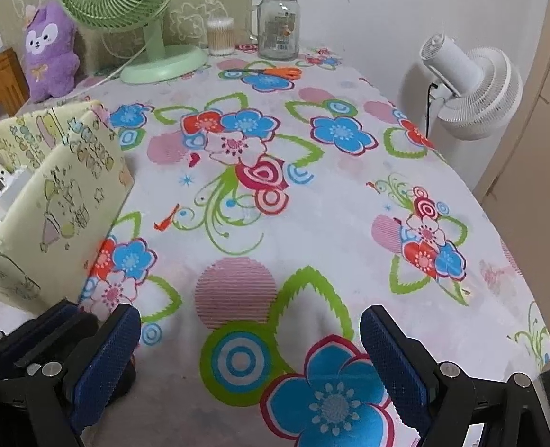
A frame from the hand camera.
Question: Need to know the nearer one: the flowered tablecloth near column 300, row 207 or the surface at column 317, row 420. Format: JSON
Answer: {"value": "surface at column 317, row 420"}

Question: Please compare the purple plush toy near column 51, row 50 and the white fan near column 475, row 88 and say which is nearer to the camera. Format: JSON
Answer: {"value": "purple plush toy"}

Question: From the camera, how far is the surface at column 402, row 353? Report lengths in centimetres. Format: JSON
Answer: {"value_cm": 8.0}

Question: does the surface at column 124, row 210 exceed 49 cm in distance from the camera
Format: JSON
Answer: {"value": false}

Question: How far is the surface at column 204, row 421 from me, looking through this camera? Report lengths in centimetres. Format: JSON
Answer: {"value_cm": 14.0}

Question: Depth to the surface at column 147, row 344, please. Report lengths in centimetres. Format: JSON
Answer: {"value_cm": 16.8}

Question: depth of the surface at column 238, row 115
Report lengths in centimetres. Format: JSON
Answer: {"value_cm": 34.6}

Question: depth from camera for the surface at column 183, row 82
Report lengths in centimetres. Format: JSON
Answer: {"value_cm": 41.8}

